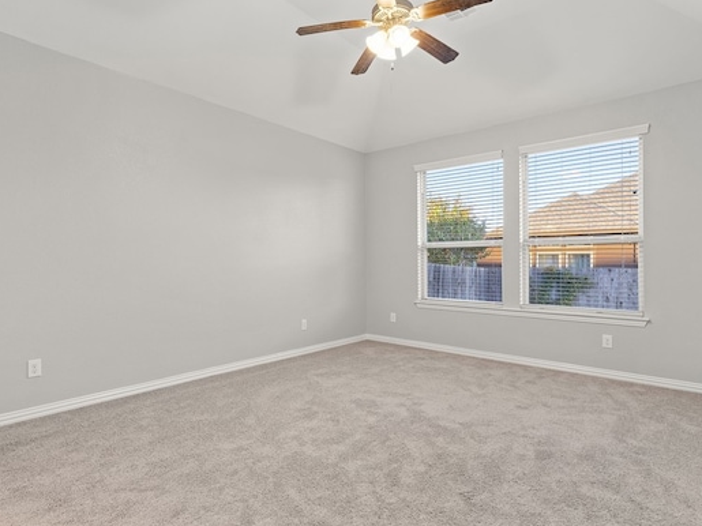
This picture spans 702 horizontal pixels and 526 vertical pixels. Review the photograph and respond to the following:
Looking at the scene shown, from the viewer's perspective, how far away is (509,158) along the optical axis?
187 inches

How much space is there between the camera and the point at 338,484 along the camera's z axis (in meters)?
2.10

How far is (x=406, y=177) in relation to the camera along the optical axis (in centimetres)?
552

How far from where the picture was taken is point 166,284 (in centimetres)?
369

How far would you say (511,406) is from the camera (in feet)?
10.8

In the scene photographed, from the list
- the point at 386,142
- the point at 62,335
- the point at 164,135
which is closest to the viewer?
the point at 62,335

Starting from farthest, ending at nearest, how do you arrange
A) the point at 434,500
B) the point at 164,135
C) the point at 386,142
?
the point at 386,142 → the point at 164,135 → the point at 434,500

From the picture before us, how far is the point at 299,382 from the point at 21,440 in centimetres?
206

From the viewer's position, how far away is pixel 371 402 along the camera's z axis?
3.32m

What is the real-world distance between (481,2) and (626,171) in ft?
8.90

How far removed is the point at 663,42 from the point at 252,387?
4.35 m

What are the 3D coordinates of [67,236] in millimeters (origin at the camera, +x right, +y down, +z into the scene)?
(-2133, -199, 3073)

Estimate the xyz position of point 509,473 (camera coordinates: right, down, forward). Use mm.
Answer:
(809, 1087, 2257)

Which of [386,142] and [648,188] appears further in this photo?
[386,142]

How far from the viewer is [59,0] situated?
8.99ft

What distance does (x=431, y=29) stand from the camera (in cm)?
386

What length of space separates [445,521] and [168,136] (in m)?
3.53

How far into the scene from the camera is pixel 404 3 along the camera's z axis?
2.39m

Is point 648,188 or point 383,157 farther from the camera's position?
point 383,157

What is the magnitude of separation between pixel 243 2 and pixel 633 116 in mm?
3524

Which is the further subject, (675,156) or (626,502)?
(675,156)

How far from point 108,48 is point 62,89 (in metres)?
0.47

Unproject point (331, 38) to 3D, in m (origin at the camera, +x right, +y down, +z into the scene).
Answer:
(-0.19, -2.12, 4.04)
